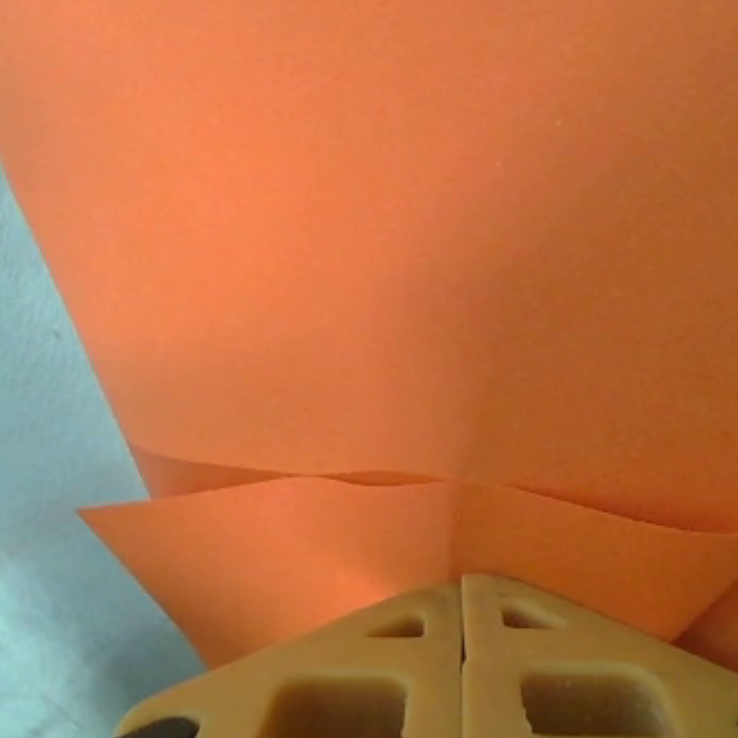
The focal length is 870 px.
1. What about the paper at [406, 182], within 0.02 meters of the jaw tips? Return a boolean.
False
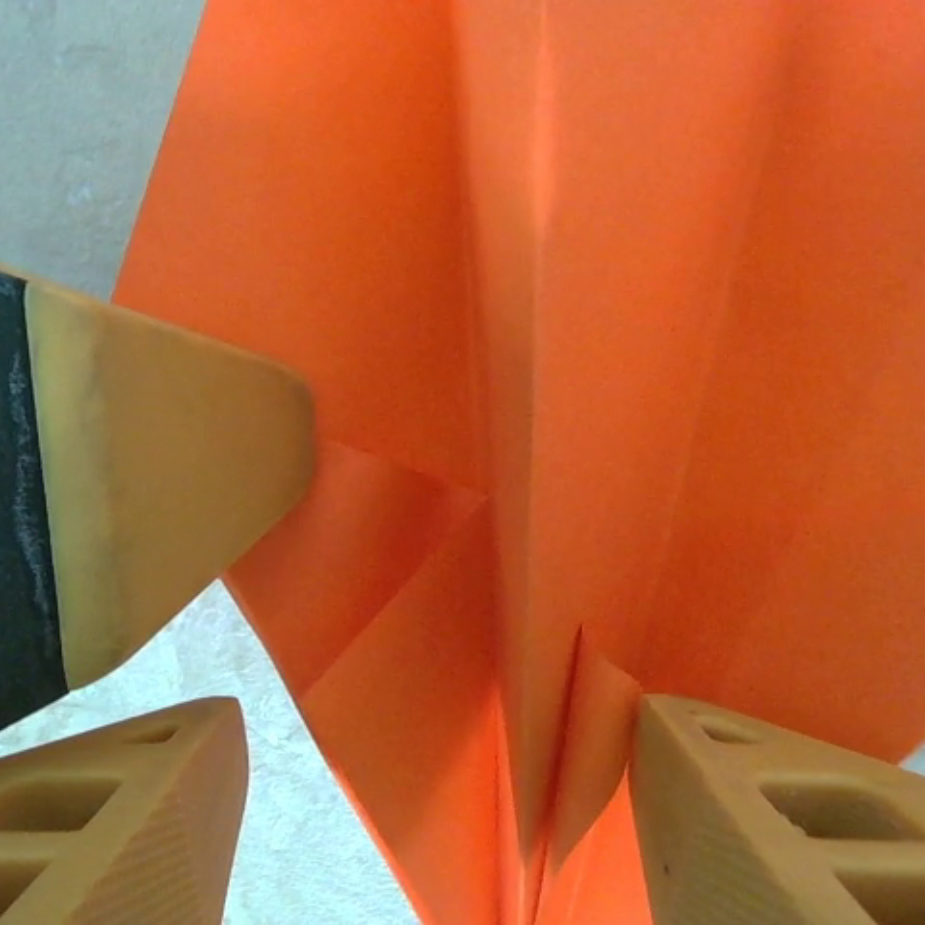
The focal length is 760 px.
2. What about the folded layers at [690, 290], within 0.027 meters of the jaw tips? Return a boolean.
False
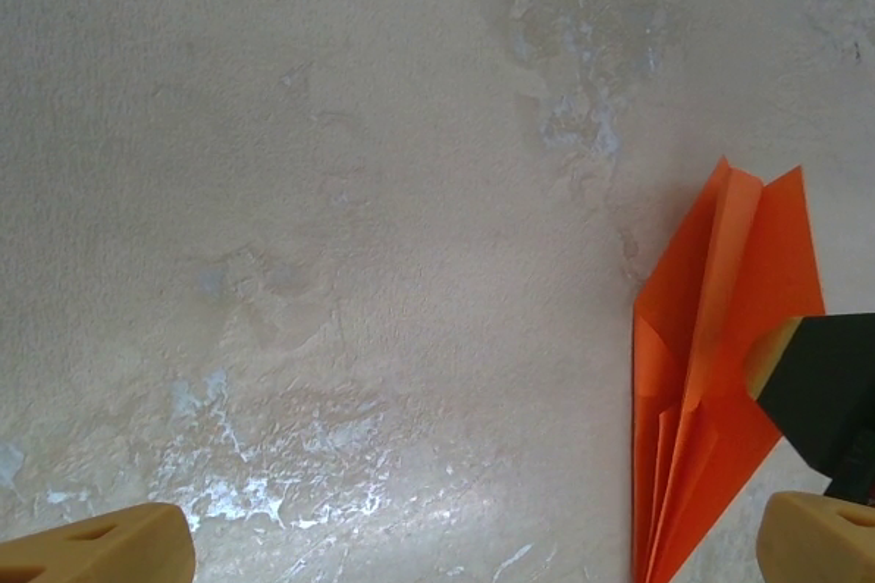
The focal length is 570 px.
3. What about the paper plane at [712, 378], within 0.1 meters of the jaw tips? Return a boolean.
False
